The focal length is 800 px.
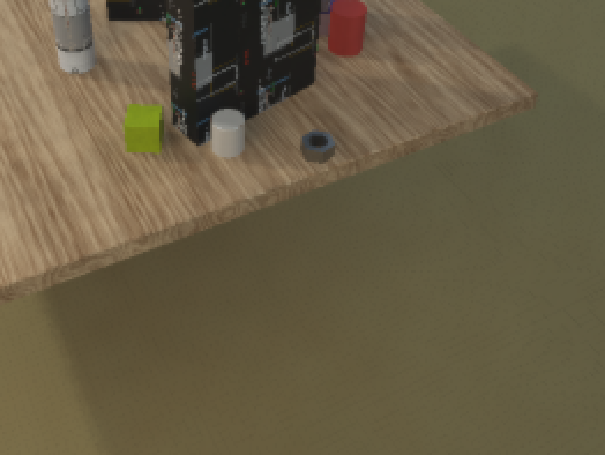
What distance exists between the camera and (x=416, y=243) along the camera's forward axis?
6.061 feet

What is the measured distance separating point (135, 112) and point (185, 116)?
0.213ft

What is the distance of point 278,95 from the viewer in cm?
108.3

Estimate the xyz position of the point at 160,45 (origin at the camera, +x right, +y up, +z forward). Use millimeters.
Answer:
(-216, 277, 1174)

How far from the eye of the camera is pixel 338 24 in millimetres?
1140

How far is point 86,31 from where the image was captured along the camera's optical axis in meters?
1.068

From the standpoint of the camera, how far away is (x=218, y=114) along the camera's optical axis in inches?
39.26

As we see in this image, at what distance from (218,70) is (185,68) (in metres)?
0.041

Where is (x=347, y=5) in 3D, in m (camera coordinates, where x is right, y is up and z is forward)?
(0.067, 0.327, 1.147)

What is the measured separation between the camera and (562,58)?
237.7cm

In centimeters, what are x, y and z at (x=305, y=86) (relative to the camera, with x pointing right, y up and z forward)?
(0.5, 20.1, 111.7)

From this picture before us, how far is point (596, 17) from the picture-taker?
254.7 cm

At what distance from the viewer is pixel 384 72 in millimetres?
1157

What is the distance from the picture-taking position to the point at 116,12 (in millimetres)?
1199

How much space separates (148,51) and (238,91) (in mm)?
224
